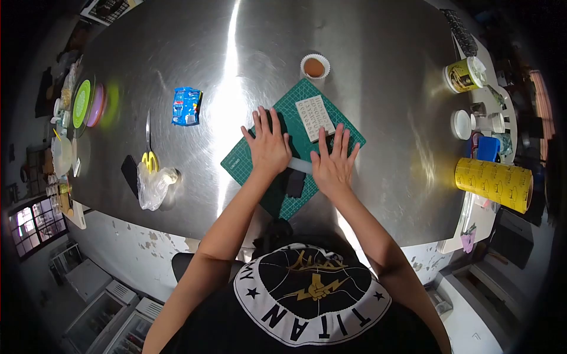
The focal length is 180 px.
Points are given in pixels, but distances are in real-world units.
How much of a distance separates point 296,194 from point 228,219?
0.188 meters

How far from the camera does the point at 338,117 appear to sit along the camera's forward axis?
0.404m

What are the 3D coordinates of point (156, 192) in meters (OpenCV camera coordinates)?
(-0.336, 0.030, 0.394)

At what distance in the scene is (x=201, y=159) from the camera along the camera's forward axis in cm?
44.2

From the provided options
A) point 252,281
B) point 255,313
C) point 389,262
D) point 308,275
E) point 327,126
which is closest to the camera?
point 255,313

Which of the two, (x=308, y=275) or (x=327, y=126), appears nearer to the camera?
(x=308, y=275)

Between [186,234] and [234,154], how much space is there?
0.292 m

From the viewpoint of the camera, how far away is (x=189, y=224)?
47.9 cm

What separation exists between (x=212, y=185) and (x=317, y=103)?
34.2 centimetres

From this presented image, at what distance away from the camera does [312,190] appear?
441 millimetres

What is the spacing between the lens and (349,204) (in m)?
0.356

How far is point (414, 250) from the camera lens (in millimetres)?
1315

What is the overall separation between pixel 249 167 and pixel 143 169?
11.60 inches

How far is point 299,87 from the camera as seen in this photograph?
0.392 metres

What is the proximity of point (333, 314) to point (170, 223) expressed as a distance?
0.520 meters

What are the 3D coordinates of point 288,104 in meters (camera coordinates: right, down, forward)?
(0.011, -0.184, 0.404)

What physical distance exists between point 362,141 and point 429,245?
179.8cm

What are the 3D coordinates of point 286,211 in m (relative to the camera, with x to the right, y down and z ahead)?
(0.007, 0.075, 0.449)

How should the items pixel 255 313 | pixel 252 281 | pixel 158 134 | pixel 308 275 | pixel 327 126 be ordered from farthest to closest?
1. pixel 158 134
2. pixel 327 126
3. pixel 308 275
4. pixel 252 281
5. pixel 255 313

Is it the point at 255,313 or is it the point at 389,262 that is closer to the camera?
the point at 255,313

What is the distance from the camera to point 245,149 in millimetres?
430

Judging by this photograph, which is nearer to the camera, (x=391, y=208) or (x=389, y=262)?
(x=389, y=262)

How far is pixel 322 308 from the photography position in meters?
0.174
